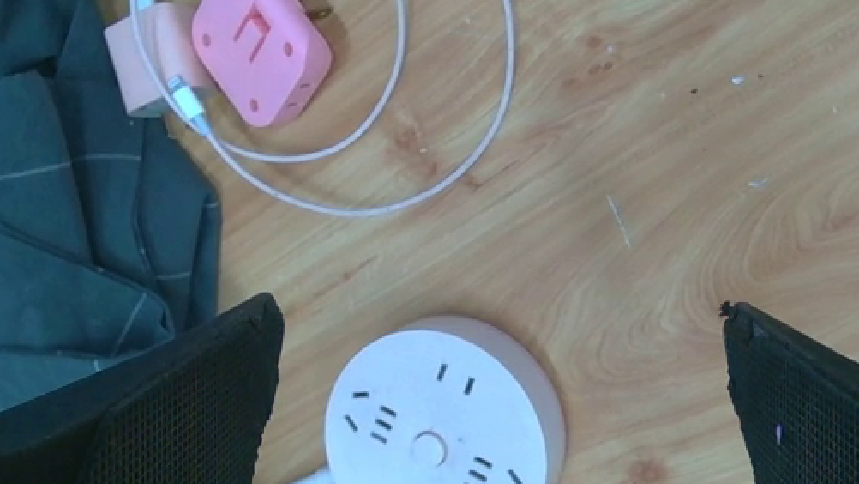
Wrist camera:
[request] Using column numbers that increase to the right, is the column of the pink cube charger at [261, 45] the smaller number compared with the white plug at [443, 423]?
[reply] yes
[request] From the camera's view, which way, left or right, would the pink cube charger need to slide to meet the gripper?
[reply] right
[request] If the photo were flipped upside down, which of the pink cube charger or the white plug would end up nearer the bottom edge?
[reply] the pink cube charger
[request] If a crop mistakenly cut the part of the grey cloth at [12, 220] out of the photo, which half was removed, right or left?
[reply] left
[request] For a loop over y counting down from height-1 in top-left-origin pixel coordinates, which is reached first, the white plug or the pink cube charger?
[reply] the white plug
